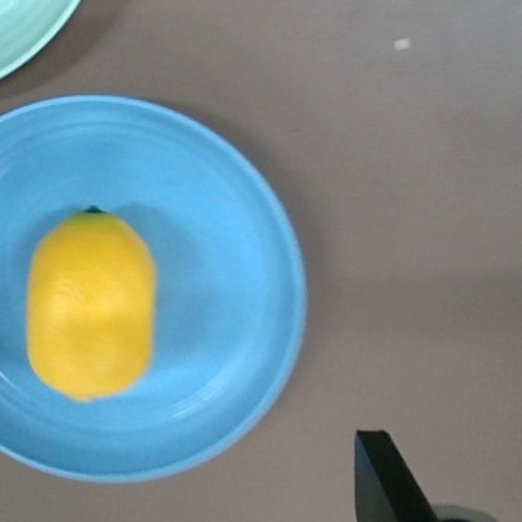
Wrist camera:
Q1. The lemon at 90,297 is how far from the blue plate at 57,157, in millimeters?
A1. 75 millimeters or so.

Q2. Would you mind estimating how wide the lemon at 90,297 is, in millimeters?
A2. 53 millimeters or so.

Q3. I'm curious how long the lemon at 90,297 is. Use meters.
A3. around 0.084 meters

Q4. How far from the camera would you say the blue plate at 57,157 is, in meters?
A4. Around 0.305 meters.

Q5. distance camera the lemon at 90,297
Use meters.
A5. Roughly 0.267 meters.

